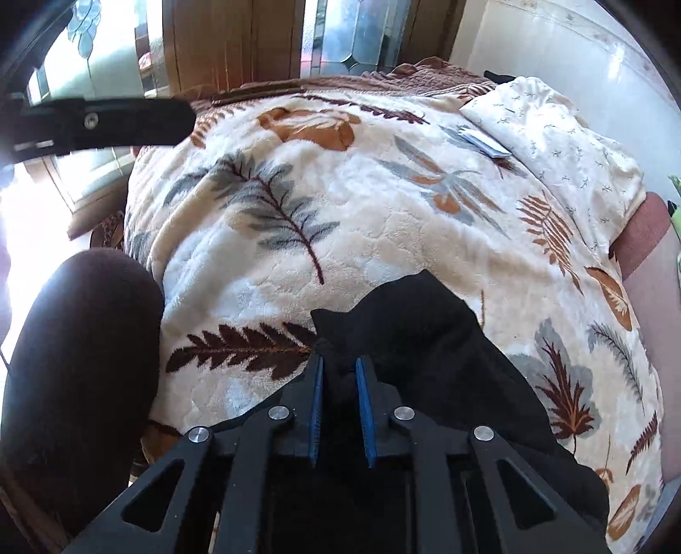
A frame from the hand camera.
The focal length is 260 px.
> Does the camera see pixel (299, 401) from a shorter distance than pixel (256, 213)? Reply YES or NO.
YES
> Does the camera see pixel (330, 130) from a shorter distance than pixel (250, 346)? Reply YES or NO.
NO
> Does the camera see pixel (215, 285) from a shorter distance than pixel (416, 104)? Reply YES or NO.
YES
> How far does pixel (145, 194) lie from the point of view of this shot? [mm]
219 millimetres
> How far is pixel (145, 194) from pixel (215, 285)? [mm]
178 millimetres
> How distant is pixel (330, 130) from pixel (416, 104)? [mm]
277 millimetres
